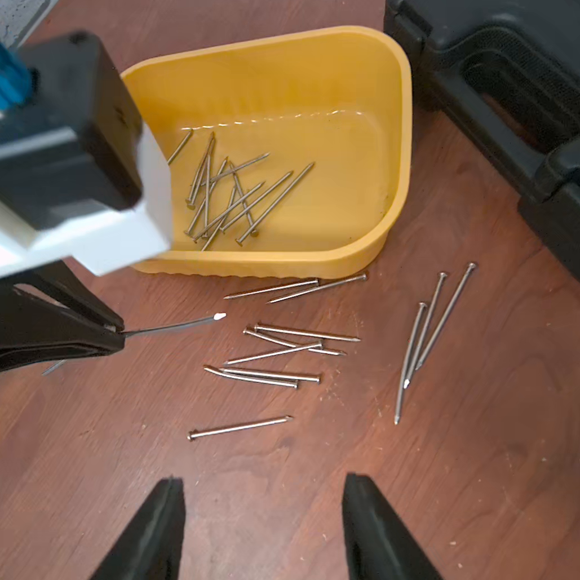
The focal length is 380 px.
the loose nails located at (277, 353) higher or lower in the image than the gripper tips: Higher.
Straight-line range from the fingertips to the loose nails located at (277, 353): 173 mm.
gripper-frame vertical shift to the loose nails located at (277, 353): Down: 73 mm.
